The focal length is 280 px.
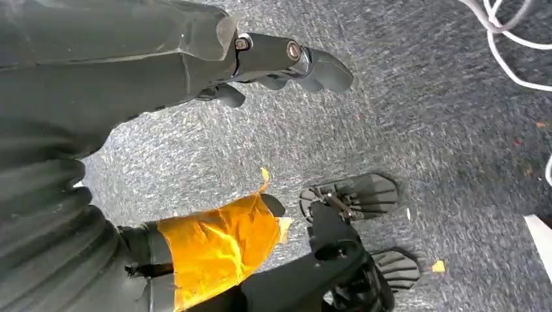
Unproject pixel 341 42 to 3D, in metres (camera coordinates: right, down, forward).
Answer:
(0.137, -0.259, 0.626)

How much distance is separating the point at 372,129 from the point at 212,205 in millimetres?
561

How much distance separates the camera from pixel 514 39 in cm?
48.2

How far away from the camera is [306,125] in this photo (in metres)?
0.702

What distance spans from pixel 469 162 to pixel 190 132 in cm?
76.1

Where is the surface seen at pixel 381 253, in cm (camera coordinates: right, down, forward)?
(24.0, 22.9, 65.8)

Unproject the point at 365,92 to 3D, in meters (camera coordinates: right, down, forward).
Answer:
(0.189, -0.144, 0.620)

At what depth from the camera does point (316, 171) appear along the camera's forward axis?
2.334 feet

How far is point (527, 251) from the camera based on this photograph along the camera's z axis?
20.88 inches

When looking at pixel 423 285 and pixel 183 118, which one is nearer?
pixel 423 285

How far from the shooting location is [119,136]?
1.098m

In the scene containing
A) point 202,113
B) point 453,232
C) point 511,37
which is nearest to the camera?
point 511,37

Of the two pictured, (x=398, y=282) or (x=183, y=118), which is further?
(x=183, y=118)

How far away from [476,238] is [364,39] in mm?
480

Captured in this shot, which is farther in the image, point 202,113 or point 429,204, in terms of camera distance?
point 202,113

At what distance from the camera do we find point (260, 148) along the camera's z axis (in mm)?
783

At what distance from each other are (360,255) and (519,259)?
482mm

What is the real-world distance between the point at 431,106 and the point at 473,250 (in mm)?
312

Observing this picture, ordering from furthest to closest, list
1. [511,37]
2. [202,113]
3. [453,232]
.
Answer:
[202,113] > [453,232] > [511,37]

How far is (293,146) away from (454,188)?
0.374 meters

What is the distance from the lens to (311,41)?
2.162ft

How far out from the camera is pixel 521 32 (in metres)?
0.477

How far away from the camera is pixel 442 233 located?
594 millimetres
